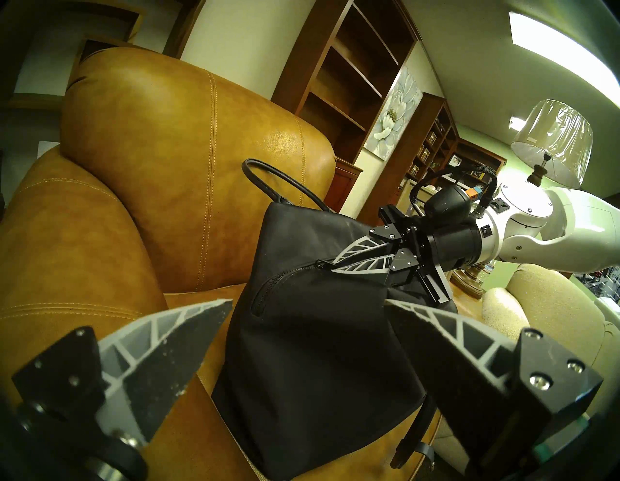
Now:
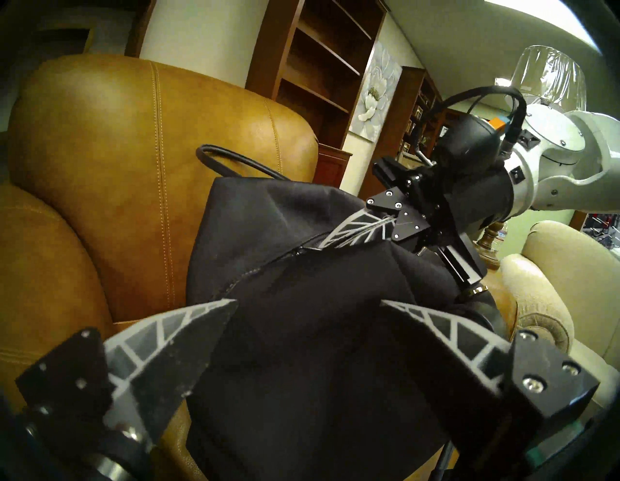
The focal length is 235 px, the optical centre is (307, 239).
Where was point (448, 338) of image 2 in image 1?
on the gripper
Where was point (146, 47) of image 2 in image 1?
[190, 43]
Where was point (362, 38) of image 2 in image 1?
[389, 63]
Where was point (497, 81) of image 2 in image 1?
[512, 120]
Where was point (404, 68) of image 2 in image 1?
[425, 94]
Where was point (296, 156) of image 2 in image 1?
[317, 173]
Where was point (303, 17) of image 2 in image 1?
[338, 36]
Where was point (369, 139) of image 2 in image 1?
[381, 158]
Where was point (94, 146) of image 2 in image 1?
[158, 144]
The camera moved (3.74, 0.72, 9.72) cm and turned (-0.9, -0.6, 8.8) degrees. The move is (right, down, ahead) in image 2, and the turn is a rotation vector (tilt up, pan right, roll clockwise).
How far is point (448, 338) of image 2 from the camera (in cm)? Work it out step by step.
In image 1: it moves with the camera, so can't triangulate
Depth by eye ≈ 7.2 cm
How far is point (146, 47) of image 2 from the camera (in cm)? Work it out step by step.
In image 1: (190, 43)
Lens distortion: too large to triangulate
Depth by eye ≈ 94.6 cm
